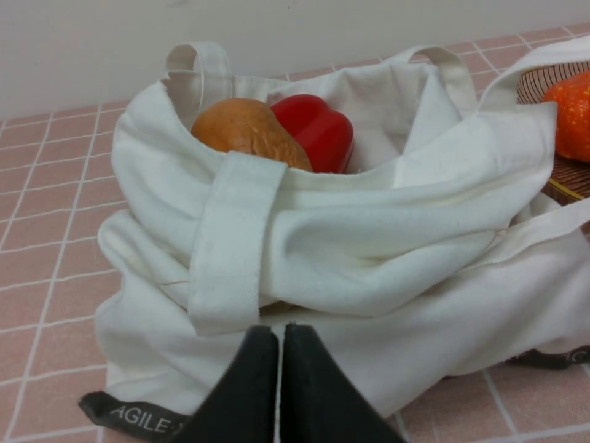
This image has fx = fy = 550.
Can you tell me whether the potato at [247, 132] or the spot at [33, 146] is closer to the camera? potato at [247, 132]
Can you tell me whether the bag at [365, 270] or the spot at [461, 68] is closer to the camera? bag at [365, 270]
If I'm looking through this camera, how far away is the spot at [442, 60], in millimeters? 377
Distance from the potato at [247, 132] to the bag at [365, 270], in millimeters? 86
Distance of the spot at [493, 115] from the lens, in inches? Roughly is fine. 10
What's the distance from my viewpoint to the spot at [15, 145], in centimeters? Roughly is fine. 50
